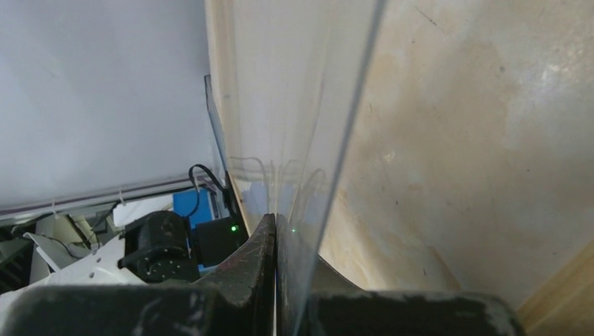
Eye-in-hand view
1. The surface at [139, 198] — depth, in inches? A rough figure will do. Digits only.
31
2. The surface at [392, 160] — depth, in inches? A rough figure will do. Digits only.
4
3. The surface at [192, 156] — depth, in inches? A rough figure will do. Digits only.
30
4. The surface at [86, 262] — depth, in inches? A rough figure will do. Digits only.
17
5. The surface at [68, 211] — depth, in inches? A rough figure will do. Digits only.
29
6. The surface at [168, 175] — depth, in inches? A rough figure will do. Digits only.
31
